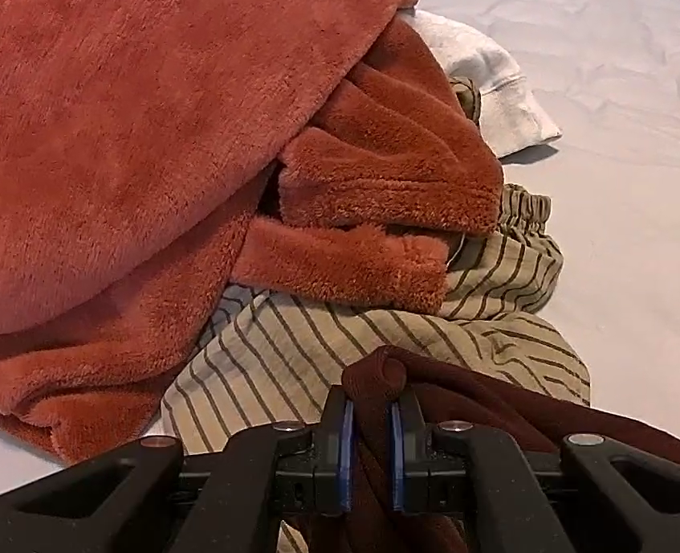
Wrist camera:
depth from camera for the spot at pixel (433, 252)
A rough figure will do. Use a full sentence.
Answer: The distance from the camera to the spot at pixel (433, 252) is 0.30 m.
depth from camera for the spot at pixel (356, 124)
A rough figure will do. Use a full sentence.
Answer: The distance from the camera to the spot at pixel (356, 124) is 0.31 m.
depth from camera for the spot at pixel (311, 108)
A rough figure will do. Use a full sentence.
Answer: The distance from the camera to the spot at pixel (311, 108) is 0.30 m.
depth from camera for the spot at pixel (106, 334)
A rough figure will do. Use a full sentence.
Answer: The distance from the camera to the spot at pixel (106, 334) is 0.29 m.
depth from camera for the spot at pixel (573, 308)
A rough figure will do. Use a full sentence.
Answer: The distance from the camera to the spot at pixel (573, 308) is 0.36 m.
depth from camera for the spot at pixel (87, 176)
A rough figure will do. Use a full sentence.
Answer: The distance from the camera to the spot at pixel (87, 176) is 0.28 m.
